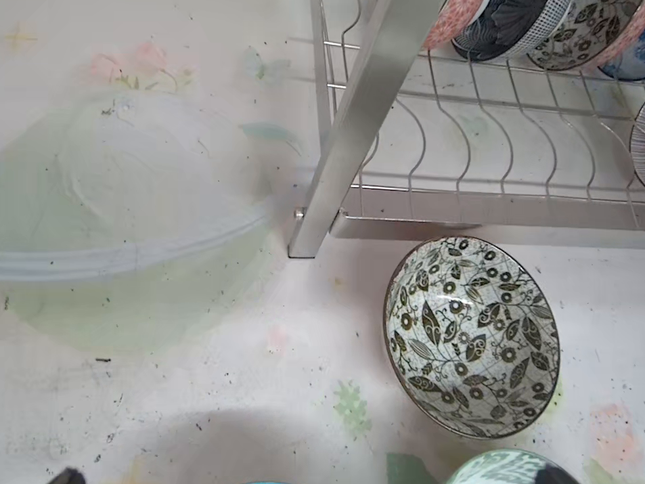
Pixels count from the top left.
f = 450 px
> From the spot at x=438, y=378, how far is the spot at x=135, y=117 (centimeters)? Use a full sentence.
The distance separating the spot at x=438, y=378 and the spot at x=135, y=117 is roughly 28.9 centimeters.
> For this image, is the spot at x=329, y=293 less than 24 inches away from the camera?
Yep
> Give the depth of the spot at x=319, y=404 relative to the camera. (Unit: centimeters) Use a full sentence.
The spot at x=319, y=404 sits 30.2 centimeters from the camera.
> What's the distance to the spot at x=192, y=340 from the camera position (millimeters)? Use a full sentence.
The z-distance from the camera to the spot at x=192, y=340 is 299 millimeters.
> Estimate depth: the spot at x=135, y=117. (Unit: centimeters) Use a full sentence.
From where the picture was taken, the spot at x=135, y=117 is about 35.1 centimeters away.
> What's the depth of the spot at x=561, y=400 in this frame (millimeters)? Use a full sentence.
In this image, the depth of the spot at x=561, y=400 is roughly 343 millimeters.
